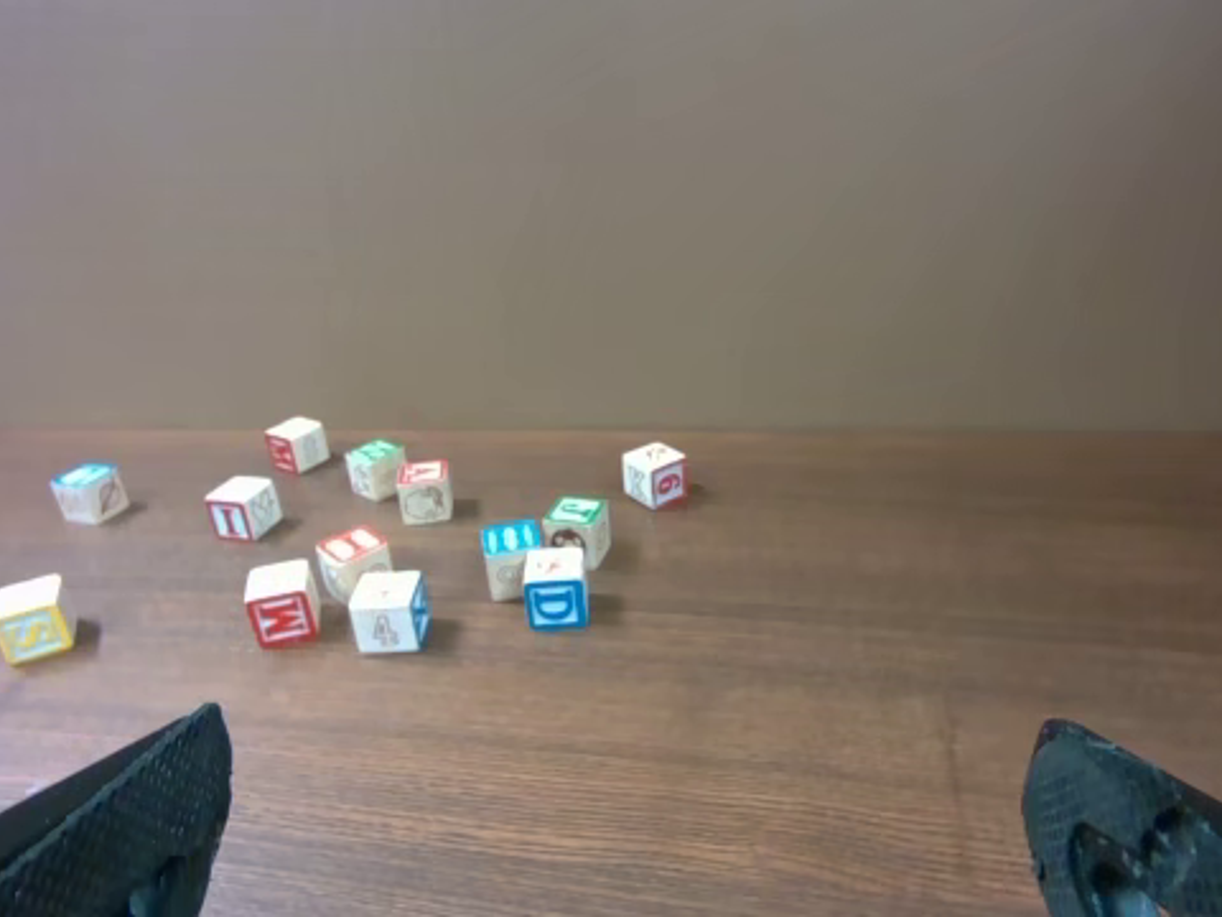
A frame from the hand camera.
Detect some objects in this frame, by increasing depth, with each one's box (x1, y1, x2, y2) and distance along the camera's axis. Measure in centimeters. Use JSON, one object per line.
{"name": "white letter block", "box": [349, 571, 430, 655], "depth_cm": 40.5}
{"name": "white letter block", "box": [524, 548, 588, 632], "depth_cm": 41.3}
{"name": "white letter block", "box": [244, 558, 321, 650], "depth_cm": 41.9}
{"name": "white letter block", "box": [481, 520, 542, 601], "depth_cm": 44.2}
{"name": "white letter block", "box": [316, 527, 392, 604], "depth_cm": 44.5}
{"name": "white letter block", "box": [542, 497, 611, 571], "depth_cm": 45.8}
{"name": "white letter block", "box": [206, 476, 283, 540], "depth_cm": 51.4}
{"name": "white letter block", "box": [624, 443, 687, 509], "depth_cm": 51.8}
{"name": "white letter block", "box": [397, 461, 453, 525], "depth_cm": 51.9}
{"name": "white letter block", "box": [51, 464, 130, 525], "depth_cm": 55.2}
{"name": "white letter block", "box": [346, 441, 405, 502], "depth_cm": 55.6}
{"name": "white letter block", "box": [265, 418, 331, 474], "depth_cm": 60.3}

